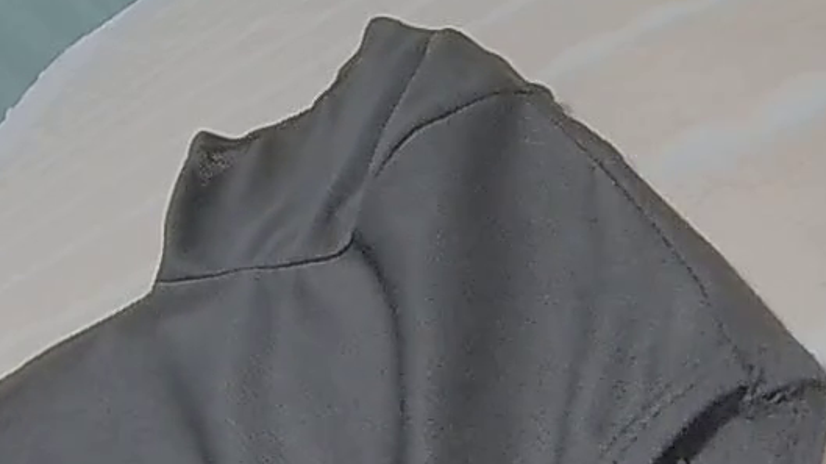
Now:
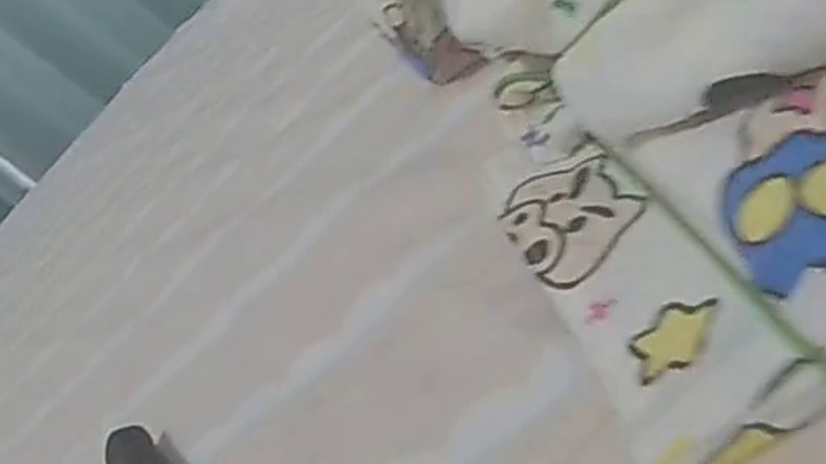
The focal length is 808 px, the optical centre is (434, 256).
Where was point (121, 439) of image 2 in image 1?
[379, 25]
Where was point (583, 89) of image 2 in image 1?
out of view
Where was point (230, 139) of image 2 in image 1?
out of view
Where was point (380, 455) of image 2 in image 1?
[640, 7]
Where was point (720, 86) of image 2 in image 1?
out of view
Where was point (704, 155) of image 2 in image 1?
out of view
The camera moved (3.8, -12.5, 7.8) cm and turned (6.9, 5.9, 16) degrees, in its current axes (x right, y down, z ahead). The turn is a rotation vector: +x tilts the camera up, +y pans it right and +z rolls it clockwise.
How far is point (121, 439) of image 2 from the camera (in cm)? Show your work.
In image 1: (379, 25)
Lens distortion: too large to triangulate
Depth by eye ≈ 31.2 cm
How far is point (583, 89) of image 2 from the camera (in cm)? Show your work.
In image 1: out of view, so can't triangulate
Depth by eye ≈ 20.3 cm
